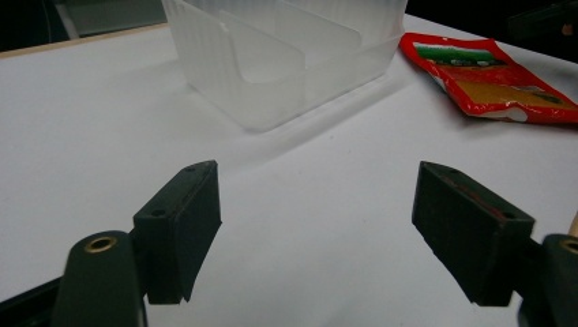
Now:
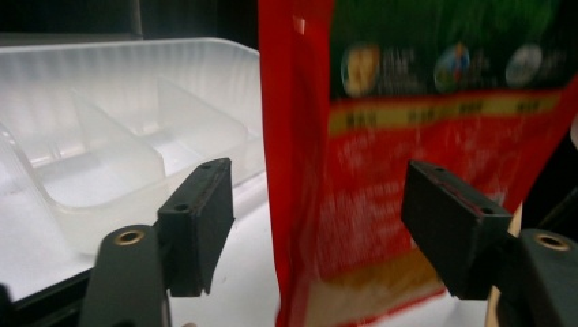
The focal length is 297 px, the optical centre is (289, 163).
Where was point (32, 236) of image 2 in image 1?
[210, 117]
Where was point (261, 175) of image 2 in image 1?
[365, 84]
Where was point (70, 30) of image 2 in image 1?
out of view
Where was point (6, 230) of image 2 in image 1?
[194, 113]
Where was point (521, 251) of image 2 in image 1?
on the gripper
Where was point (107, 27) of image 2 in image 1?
out of view
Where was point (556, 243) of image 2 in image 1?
on the gripper
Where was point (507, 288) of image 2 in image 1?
on the gripper
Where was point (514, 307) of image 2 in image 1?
on the gripper
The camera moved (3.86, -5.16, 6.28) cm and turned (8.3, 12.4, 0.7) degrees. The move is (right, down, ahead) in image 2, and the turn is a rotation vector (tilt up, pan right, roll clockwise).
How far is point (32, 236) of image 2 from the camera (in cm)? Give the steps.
In image 1: (210, 117)
Lens distortion: small
With the camera's turn undone = (210, 117) rotated by (-8.3, -12.4, -0.7) degrees = (137, 160)
Disparity in x = 137 - 32 = 105 px
Pixels from centre = 137 - 289 = -152 px
Depth = (focal length * move right - pixels from centre * move ahead) / disparity = (297 * 3.86 - (-152) * 6.28) / 105 = (1146.42 - (-954.56)) / 105 = 2100.98 / 105 = 20.0 cm
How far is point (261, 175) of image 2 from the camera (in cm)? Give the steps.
In image 1: (365, 84)
Lens distortion: small
With the camera's turn undone = (365, 84) rotated by (-8.3, -12.4, -0.7) degrees = (297, 130)
Disparity in y = 130 - 175 = -45 px
Pixels from centre = 130 - 163 = -33 px
Depth = (focal length * move down - pixels from centre * move ahead) / disparity = (297 * (-5.16) - (-33) * 6.28) / (-45) = (-1532.52 - (-207.24)) / (-45) = -1325.28 / (-45) = 29.5 cm
